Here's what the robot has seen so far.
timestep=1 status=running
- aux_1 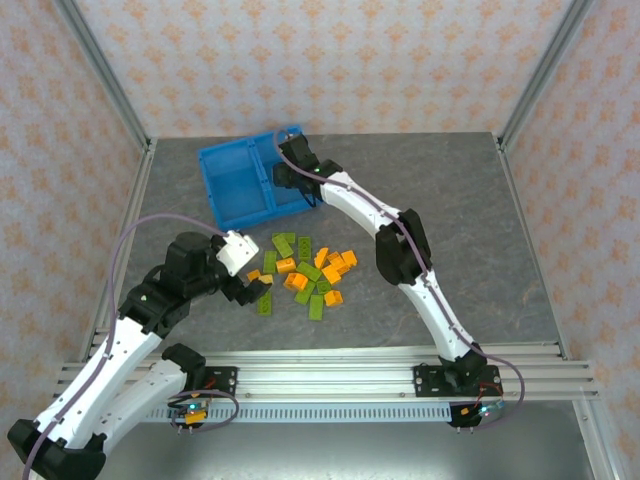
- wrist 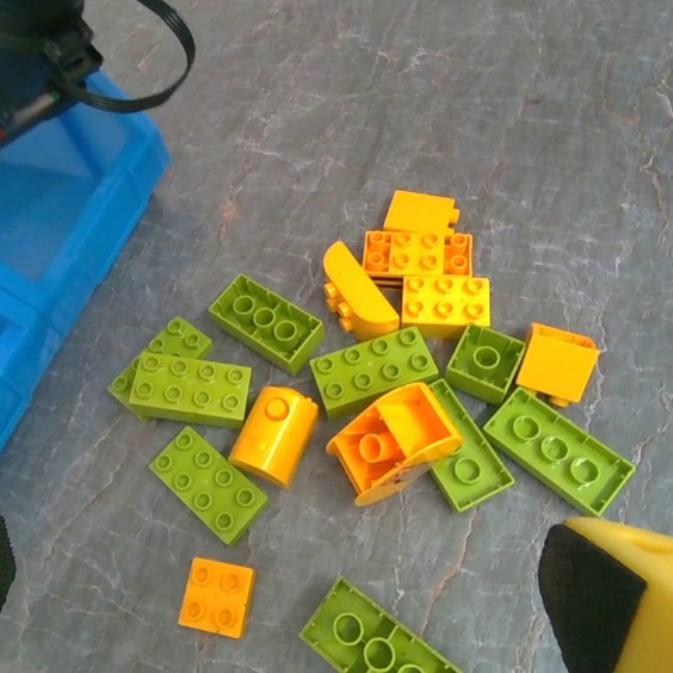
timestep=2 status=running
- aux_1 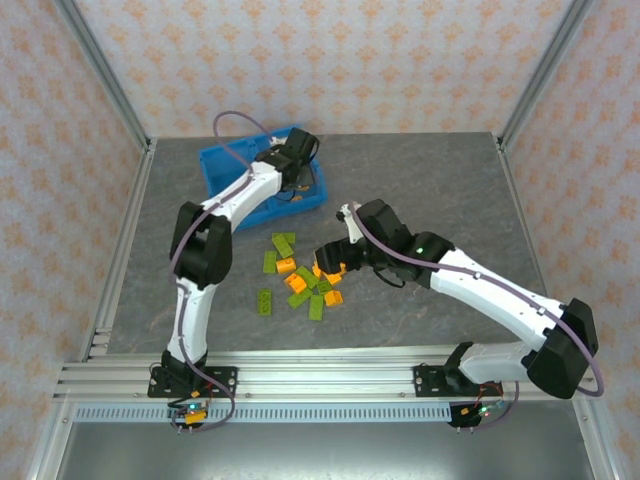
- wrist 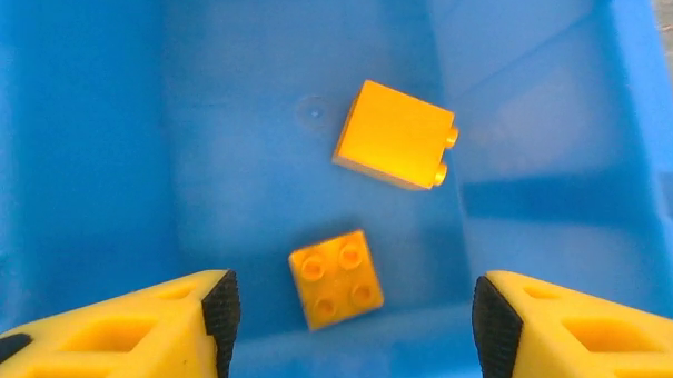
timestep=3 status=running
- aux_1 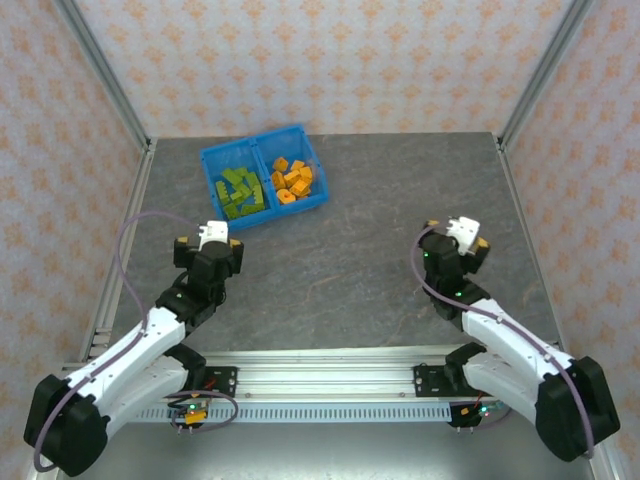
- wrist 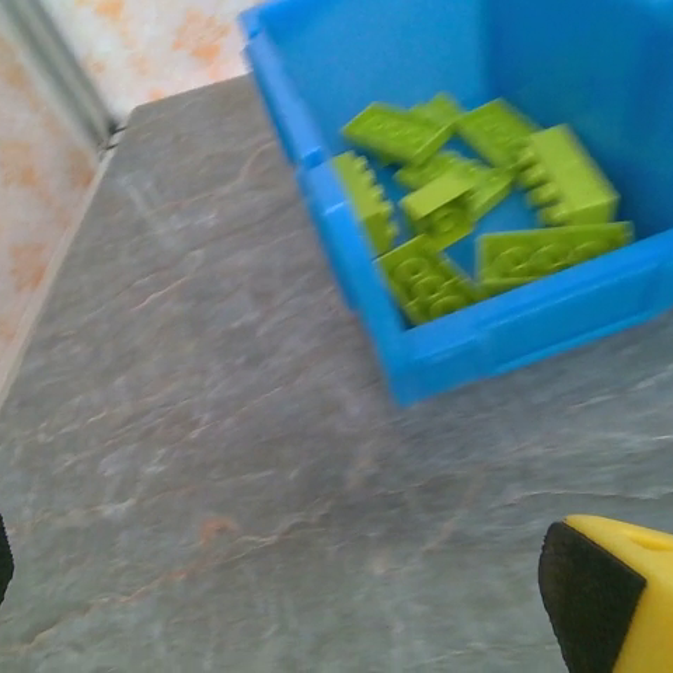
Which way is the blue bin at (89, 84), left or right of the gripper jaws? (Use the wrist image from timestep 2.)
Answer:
Left for the blue bin at (89, 84).
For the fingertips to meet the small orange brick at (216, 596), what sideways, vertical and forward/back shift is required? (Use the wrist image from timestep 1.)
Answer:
2.9 cm to the left, 15.8 cm down and 11.7 cm forward to get there.
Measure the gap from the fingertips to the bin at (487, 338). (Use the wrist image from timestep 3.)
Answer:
15.2 cm in a straight line.
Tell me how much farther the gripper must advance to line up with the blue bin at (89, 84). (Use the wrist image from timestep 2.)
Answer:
Estimated 4.0 cm.
